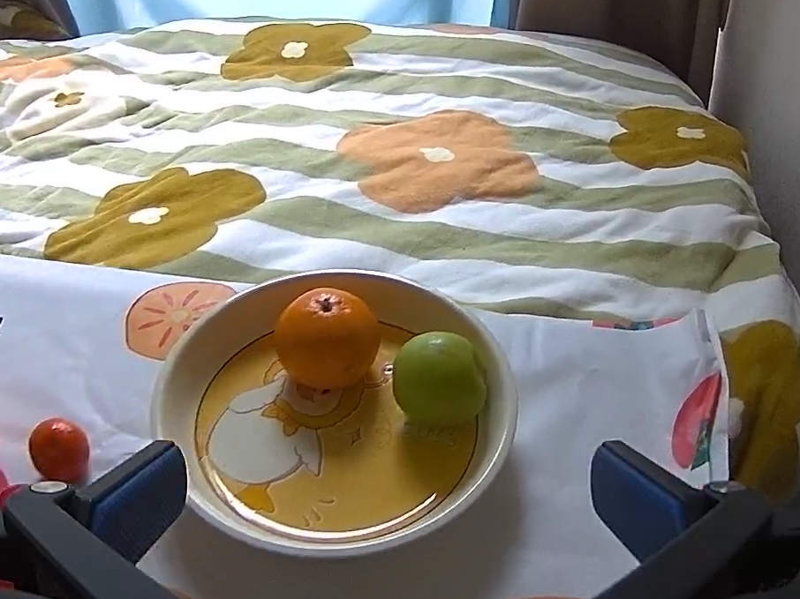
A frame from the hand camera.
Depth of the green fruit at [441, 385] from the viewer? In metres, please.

Its depth is about 0.342 m.

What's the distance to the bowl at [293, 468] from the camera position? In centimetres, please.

Its depth is about 35.0 cm.

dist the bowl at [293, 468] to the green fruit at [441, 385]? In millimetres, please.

Around 93 mm.

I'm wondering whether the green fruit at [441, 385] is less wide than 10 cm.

yes

